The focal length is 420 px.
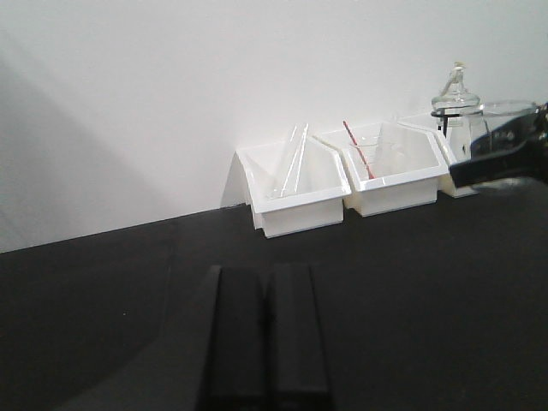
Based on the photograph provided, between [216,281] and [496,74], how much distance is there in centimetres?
97.2

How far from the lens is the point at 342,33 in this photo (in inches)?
31.81

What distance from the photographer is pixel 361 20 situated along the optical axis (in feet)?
2.652

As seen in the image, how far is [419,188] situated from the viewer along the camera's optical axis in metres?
0.677

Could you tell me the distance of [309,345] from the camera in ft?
0.269

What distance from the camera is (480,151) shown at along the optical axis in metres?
0.337

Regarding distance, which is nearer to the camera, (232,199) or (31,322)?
(31,322)

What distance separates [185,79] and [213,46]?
0.078 metres

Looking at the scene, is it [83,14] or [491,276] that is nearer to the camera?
[491,276]

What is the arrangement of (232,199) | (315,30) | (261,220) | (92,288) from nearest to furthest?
1. (92,288)
2. (261,220)
3. (315,30)
4. (232,199)

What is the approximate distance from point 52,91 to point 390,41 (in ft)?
2.074

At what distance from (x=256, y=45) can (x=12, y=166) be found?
1.623 ft

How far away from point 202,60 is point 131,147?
0.689 feet

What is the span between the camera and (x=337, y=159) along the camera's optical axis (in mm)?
670

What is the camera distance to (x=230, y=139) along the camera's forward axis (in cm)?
82.4

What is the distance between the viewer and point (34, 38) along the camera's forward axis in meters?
0.724

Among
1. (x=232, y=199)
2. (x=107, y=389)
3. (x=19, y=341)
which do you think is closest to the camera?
(x=107, y=389)

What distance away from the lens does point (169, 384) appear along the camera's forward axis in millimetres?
68

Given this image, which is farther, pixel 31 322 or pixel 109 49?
pixel 109 49

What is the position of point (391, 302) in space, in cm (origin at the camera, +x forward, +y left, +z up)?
(45.2, -13.5, -12.3)

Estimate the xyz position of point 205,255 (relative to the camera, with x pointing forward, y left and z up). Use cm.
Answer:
(64.5, 9.1, -10.5)

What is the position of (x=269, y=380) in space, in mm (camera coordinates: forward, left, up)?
(76, -1, -35)

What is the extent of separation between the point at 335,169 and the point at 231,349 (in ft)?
1.971
